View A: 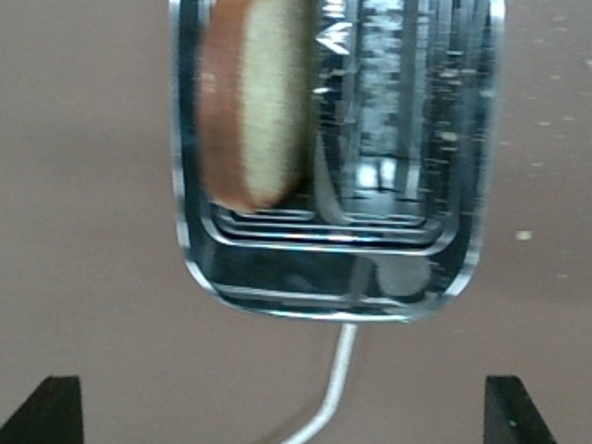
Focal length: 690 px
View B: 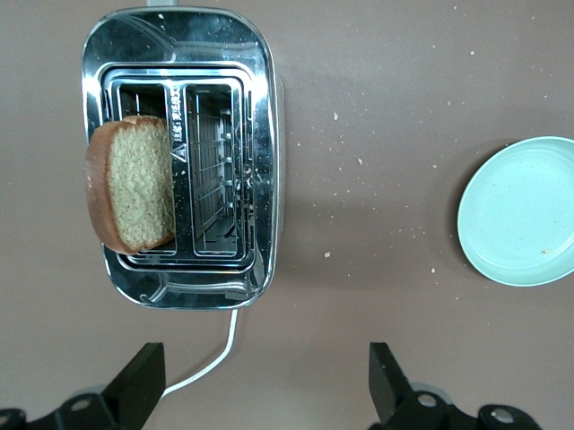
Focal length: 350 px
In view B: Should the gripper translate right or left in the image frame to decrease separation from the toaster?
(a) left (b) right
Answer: (a)
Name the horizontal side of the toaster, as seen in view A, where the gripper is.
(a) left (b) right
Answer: (a)
